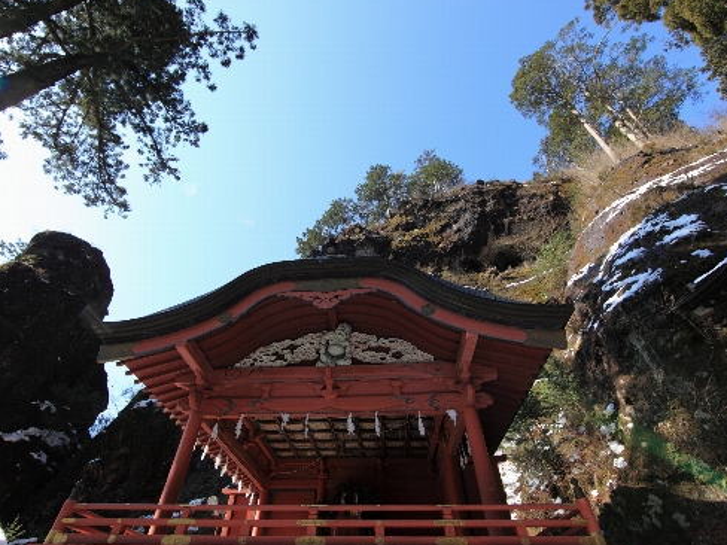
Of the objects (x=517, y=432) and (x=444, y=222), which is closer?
(x=517, y=432)

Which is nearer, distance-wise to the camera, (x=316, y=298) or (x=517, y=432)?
(x=316, y=298)

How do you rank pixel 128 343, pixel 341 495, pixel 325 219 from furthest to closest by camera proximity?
pixel 325 219 → pixel 341 495 → pixel 128 343

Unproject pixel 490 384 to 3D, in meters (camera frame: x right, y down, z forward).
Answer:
(2.24, 1.99, 8.52)

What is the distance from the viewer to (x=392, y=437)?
1025 cm

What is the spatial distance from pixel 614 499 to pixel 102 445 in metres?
20.6

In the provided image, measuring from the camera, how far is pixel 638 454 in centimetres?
1097

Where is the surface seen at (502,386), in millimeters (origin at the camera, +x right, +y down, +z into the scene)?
(2441, 2006, 8495)

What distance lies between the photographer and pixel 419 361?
839 centimetres

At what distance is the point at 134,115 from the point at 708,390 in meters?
18.5

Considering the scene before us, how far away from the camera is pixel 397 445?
414 inches

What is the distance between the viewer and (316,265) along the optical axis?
26.3ft

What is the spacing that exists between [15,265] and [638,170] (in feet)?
106

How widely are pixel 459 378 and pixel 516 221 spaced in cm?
2314

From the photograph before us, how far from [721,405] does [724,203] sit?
659cm

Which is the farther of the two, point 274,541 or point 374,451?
point 374,451

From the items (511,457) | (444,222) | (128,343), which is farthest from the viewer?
(444,222)

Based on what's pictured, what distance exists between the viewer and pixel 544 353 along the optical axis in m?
7.57

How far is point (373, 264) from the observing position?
7976 mm

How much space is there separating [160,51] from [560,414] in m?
16.9

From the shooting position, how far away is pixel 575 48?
29.3 metres

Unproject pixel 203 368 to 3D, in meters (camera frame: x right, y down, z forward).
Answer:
(-2.71, 1.63, 8.04)

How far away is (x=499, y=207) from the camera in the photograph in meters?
30.2
